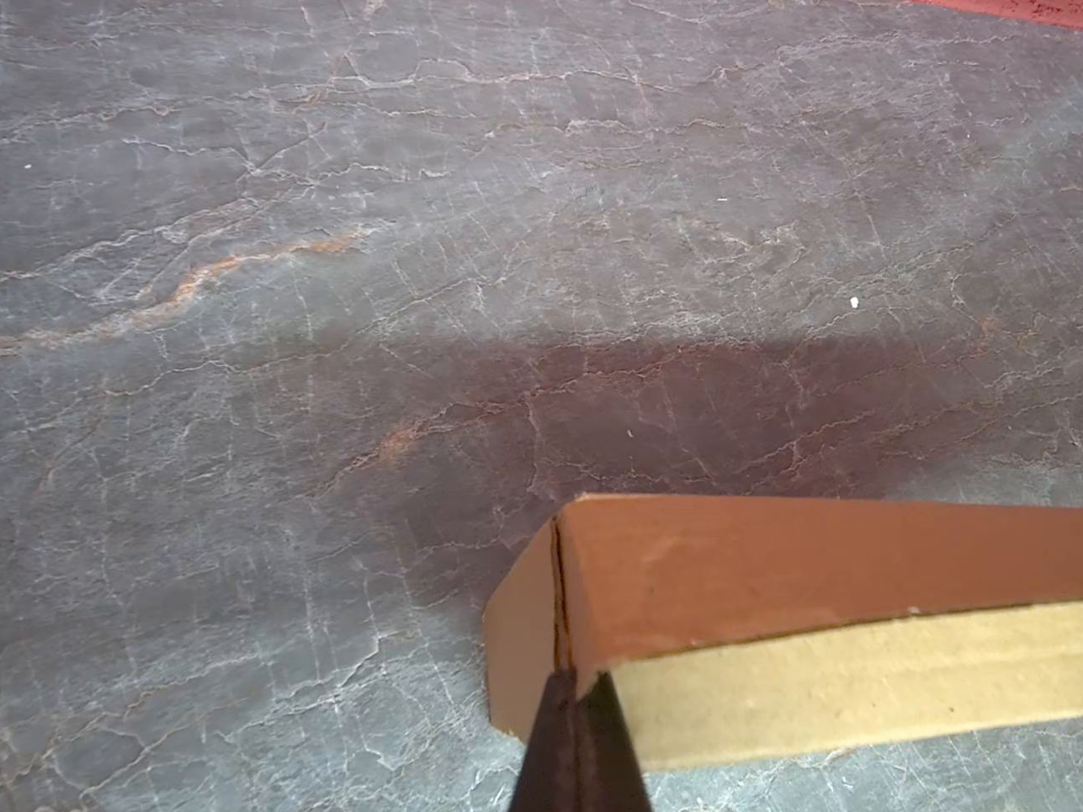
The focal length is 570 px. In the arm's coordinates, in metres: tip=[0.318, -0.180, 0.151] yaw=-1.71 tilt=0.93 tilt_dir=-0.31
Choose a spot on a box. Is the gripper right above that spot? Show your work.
Box: pixel (788, 628)
Going straight down, the gripper lands at: (485, 684)
Offset right in the picture ≈ 0.036 m
Offset up in the picture ≈ 0.010 m
Picture right, in the arm's axes = (cos(yaw), sin(yaw)) = (cos(-1.71), sin(-1.71)) = (-0.139, -0.990)
Picture up, in the arm's axes = (-sin(yaw), cos(yaw)) = (0.990, -0.139)
Move = offset right · picture right + offset up · picture up = 0.036 · (-0.139, -0.990) + 0.010 · (0.990, -0.139) = (0.005, -0.037) m
Goal = tip + move = (0.318, -0.180) + (0.005, -0.037) = (0.323, -0.217) m
Length of the move = √(0.005² + (-0.037)²) = 0.037 m
Lined up (within 0.02 m)? 0.037 ≥ 0.02, so no
